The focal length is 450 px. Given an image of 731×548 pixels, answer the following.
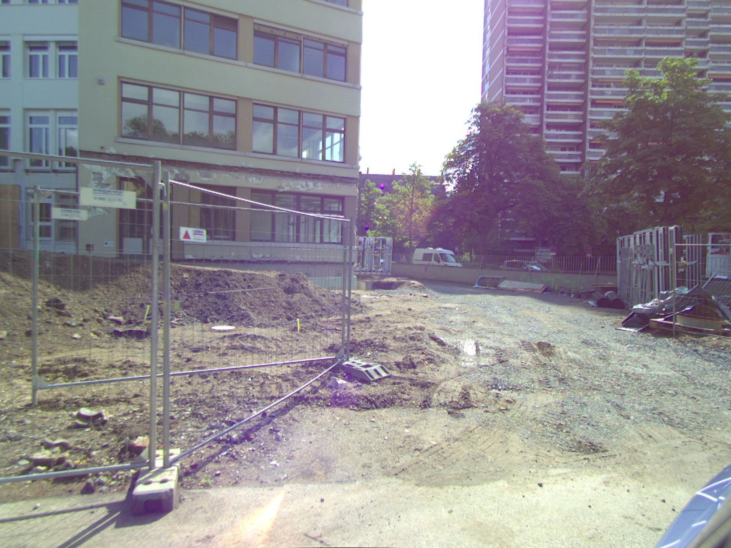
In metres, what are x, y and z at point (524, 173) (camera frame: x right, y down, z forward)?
(10.98, -6.71, 31.73)

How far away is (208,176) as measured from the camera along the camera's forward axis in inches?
832

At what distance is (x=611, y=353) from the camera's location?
8283mm

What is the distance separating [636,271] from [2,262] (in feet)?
58.7

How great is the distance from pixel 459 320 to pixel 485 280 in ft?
56.8

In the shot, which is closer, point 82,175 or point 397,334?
point 397,334

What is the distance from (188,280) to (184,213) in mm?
11228

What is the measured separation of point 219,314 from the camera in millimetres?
9816

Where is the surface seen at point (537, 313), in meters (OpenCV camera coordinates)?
(5.11, 1.14, 13.72)

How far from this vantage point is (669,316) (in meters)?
10.4

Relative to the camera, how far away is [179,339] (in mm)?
7629

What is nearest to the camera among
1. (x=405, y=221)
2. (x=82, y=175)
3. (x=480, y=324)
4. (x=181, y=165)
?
(x=480, y=324)

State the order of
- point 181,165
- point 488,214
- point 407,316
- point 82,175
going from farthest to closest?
point 488,214
point 181,165
point 82,175
point 407,316

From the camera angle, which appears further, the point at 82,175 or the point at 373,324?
the point at 82,175

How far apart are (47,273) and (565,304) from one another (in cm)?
1566

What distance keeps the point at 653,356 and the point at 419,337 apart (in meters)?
3.99

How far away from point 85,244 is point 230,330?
14.2 metres

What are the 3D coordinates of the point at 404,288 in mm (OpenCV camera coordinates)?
(1767, 649, 21043)

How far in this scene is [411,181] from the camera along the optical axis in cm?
4289

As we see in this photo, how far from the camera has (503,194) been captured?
32.2 m

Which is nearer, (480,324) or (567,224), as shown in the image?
(480,324)

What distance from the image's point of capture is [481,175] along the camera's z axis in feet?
112

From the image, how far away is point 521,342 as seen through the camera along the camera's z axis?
8.86m
